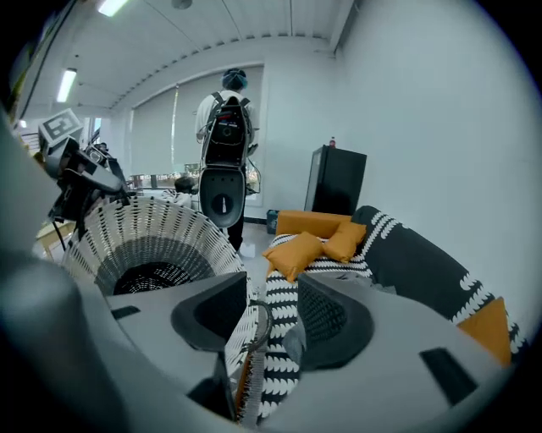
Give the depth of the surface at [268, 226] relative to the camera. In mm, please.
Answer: 1588 mm.
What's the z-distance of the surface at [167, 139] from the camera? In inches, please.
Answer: 71.3 in.
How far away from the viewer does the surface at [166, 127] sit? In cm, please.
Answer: 174.0 cm.
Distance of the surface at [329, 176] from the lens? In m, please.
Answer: 0.926 m.
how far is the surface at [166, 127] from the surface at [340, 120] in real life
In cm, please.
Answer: 288.9 cm.
